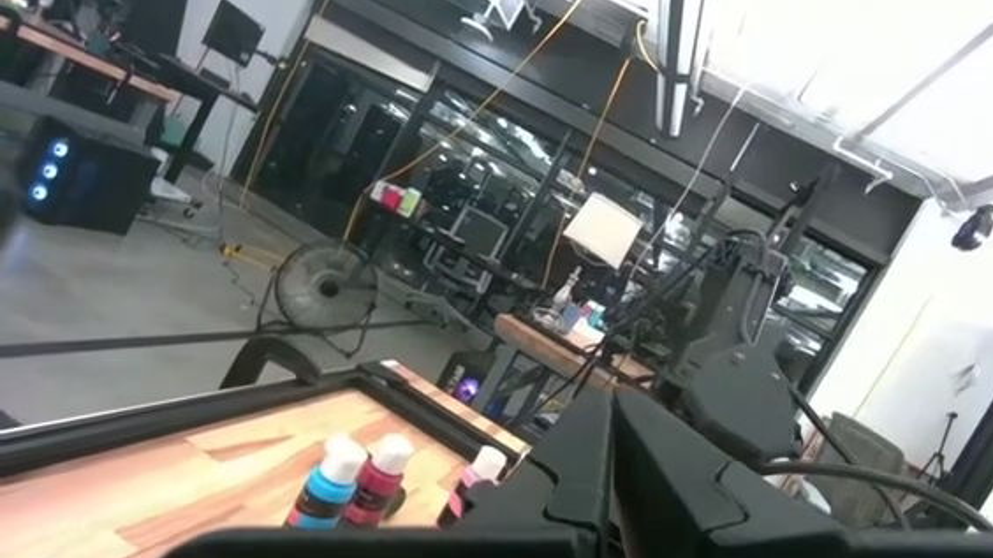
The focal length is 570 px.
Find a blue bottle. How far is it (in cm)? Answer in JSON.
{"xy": [330, 484], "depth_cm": 39.9}
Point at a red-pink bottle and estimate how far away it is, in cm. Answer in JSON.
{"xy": [381, 474], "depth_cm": 44.8}
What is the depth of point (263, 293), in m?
3.44
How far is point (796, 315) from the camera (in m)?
3.68
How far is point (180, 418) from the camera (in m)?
0.49
